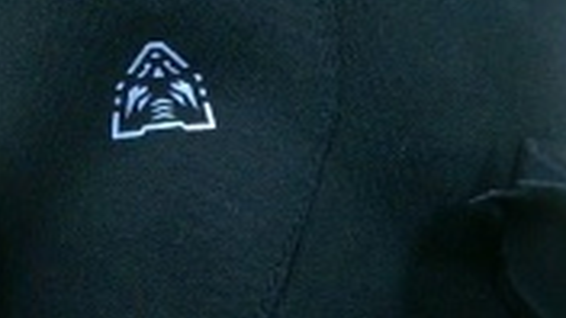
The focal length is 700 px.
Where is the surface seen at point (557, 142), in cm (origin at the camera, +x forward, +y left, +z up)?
(10.9, -4.0, 0.2)

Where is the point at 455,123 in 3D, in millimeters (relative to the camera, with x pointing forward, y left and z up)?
(104, -24, 5)

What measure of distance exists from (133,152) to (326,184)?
27 millimetres

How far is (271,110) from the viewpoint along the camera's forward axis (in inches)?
3.96

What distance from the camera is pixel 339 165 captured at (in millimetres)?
100

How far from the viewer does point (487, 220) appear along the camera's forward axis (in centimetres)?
10.5

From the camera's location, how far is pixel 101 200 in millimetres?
94

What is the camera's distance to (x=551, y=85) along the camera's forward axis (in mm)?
111

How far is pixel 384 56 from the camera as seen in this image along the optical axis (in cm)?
10.4

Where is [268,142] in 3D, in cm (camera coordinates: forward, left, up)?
(9.9, 0.2, 0.2)

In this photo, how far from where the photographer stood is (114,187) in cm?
9.4

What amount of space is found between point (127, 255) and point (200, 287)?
0.01 metres

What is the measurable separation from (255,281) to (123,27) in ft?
0.13

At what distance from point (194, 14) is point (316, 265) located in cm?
3.9

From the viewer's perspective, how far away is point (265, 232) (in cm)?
9.5

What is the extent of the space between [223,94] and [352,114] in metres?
0.02

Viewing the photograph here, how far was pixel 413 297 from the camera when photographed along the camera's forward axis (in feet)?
0.33
